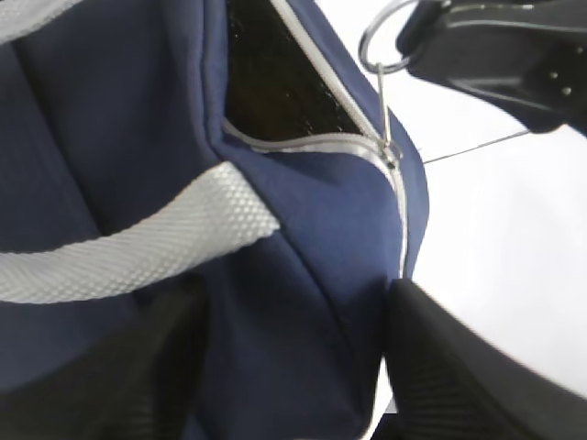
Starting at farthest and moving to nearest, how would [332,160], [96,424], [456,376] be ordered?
1. [332,160]
2. [456,376]
3. [96,424]

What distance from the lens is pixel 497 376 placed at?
77mm

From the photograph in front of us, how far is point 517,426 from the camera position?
6.2 cm

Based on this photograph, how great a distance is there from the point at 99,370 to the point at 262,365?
0.056m

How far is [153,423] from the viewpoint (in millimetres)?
86

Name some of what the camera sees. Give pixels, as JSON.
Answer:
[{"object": "zipper", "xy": [316, 141]}]

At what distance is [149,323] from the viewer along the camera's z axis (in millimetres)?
95

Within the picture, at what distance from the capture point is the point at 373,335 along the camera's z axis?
11.8cm

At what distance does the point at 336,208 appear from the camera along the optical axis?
113mm

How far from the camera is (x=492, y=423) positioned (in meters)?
0.070

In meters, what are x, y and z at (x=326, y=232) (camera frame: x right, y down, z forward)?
(0.008, 0.006, 0.110)

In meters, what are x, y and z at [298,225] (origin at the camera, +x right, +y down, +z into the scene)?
(0.001, 0.005, 0.106)

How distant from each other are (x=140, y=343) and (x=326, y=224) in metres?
0.049

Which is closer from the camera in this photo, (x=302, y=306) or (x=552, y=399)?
(x=552, y=399)

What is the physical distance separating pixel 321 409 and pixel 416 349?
0.034 meters

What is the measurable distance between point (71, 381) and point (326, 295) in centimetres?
5.6

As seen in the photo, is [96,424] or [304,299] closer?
[96,424]

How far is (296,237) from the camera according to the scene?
0.105 metres
